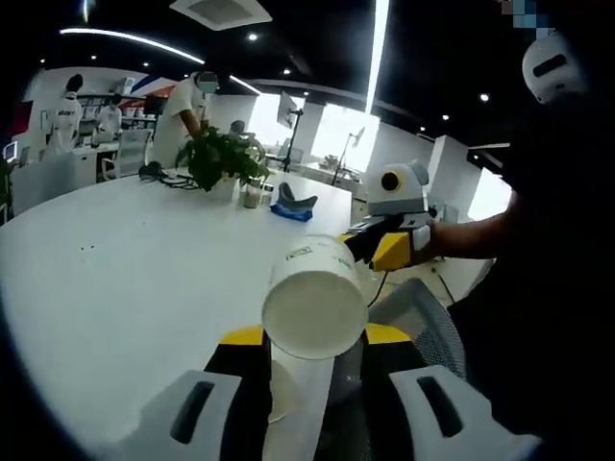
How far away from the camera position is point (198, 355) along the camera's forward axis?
0.216m

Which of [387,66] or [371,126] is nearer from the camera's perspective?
[387,66]

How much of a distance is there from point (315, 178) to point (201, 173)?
302.4cm

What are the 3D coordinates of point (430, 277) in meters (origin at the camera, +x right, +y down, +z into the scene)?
(1.684, 0.678, 2.493)

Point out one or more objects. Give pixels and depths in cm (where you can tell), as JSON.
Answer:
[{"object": "grey mesh chair", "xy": [413, 307]}, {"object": "white table", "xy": [125, 269]}, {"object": "potted plant", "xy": [224, 158], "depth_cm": 66.8}]

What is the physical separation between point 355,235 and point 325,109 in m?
6.025

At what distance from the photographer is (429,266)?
2.811 metres

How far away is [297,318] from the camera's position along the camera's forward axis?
0.084m

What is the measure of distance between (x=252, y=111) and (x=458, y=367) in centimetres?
656.5

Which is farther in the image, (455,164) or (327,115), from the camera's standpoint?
(327,115)

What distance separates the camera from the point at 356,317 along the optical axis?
0.084m

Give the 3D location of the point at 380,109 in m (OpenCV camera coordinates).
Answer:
(1.923, -3.403, 4.780)

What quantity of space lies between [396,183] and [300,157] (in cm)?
487.9

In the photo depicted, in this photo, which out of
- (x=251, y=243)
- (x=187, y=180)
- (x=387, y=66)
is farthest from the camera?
(x=387, y=66)

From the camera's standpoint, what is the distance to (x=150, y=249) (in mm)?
376

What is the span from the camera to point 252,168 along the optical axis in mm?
749

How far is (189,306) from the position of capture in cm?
29.1

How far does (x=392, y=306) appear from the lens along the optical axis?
0.991ft
